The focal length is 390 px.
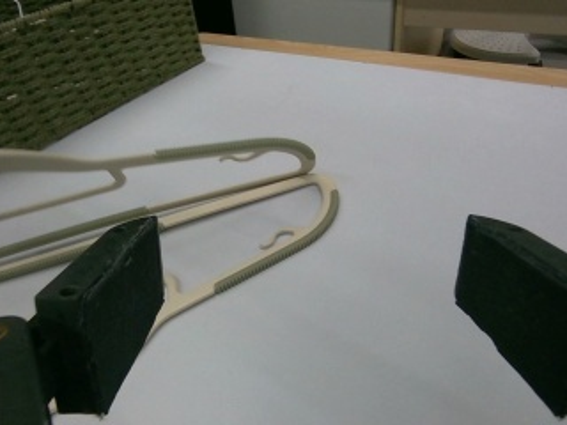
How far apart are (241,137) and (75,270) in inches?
12.49

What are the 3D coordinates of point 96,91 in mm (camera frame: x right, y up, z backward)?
(-216, 140, -438)

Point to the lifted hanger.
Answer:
(211, 154)

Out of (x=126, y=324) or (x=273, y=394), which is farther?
(x=273, y=394)

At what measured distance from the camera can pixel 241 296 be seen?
0.234 metres

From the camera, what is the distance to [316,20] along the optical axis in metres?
1.568

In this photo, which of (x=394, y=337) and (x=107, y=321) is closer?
(x=107, y=321)

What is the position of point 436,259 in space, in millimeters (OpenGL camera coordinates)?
(94, -29, -238)

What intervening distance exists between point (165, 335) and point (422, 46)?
177.2 cm

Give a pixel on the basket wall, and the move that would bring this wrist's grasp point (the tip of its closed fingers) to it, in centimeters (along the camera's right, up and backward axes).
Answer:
(62, 80), offset (-24.3, 14.8, -29.2)

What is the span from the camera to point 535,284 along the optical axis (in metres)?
0.077

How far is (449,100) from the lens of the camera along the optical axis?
38.2 centimetres

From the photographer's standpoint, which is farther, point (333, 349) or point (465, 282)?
point (333, 349)

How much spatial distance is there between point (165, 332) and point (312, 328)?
85 mm

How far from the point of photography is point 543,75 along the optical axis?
17.15 inches

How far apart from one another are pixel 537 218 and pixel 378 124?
0.524 feet

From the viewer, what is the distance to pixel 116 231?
8.8 cm

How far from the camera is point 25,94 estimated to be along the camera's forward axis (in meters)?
0.380

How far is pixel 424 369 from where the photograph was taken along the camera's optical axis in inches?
7.42
